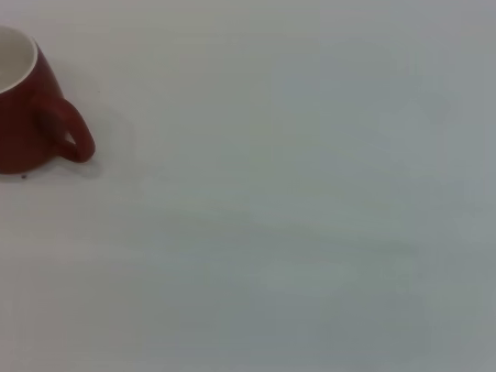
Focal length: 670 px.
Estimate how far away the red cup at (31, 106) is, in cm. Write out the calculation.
Physical size ≈ 10.2 cm
Opposite edges: (31, 37), (31, 168)
Apparent size = 168 − 37 = 131 px
Distance from the camera = focal length × physical size ÷ apparent size = 670 × 10.2 ÷ 131 = 52.2 cm
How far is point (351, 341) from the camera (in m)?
0.50
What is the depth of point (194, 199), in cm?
55.3
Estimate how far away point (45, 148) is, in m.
0.54
